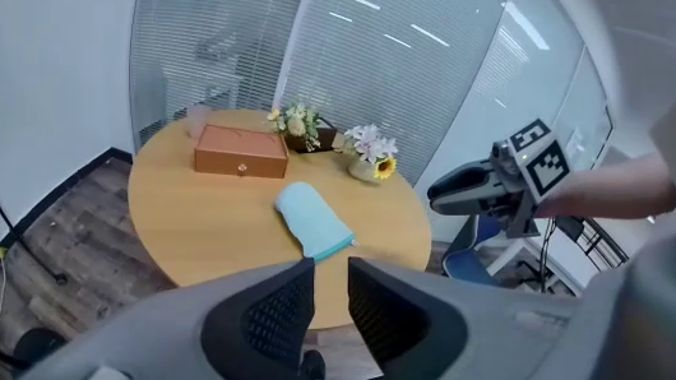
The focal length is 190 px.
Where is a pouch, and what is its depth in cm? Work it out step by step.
Pixel: (310, 217)
Edges: (292, 184), (334, 253)
Apparent span = sqrt((334 - 292)^2 + (253 - 184)^2) = 81 px
Physical span ≈ 18.9 cm
Depth = focal length * physical span / apparent span = 190 * 18.9 / 81 = 44.3 cm
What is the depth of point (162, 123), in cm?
107.2
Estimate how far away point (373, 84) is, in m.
1.063
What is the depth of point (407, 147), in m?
1.280
